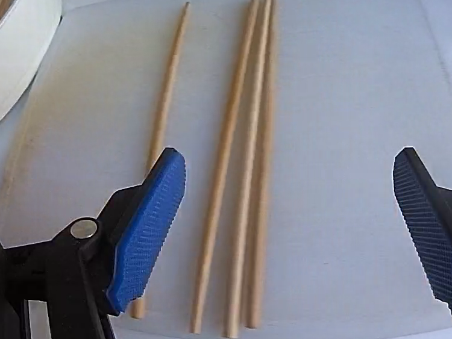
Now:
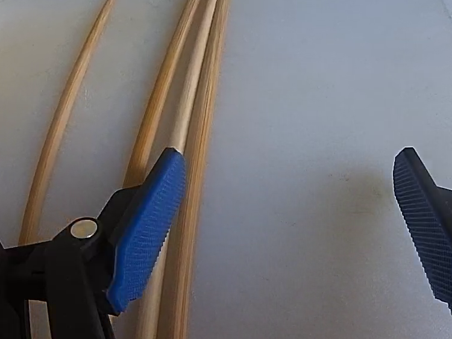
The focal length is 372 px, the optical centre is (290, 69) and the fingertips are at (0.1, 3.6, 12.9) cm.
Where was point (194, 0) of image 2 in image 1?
[252, 18]
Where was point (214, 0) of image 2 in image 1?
[267, 18]
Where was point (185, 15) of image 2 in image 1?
[247, 29]
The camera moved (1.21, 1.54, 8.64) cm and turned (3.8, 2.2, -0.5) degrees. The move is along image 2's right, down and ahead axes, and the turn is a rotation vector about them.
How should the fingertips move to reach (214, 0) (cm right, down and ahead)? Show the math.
Match in image 1: (267, 18)
Lens distortion: small
Corrected for the turn = (267, 18) rotated by (-3.8, -2.2, 0.5) degrees = (253, 43)
Shift in y = 43 - 0 = 43 px
Pixels from centre = 43 - 69 = -26 px
Depth = (focal length * move down - pixels from centre * move ahead) / shift = (372 * 1.54 - (-26) * 8.64) / 43 = (572.88 - (-224.64)) / 43 = 797.52 / 43 = 18.5 cm
Right of the camera ~ -3.9 cm
Down from the camera ~ -3.6 cm
From the fingertips = (right, down, depth) - fingertips = (-3.9, -3.6, 18.5) - (0.1, 3.6, 12.9) = (-4.0, -7.2, 5.6) cm
Between the fingers? no
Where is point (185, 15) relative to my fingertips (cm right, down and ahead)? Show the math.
Match in image 1: (247, 29)
Lens distortion: too large to triangulate
Depth ~ 18.1 cm
Right of the camera ~ -5.3 cm
Down from the camera ~ -2.7 cm
From the fingertips = (right, down, depth) - fingertips = (-5.3, -2.7, 18.1) - (0.1, 3.6, 12.9) = (-5.4, -6.3, 5.2) cm
Between the fingers? no
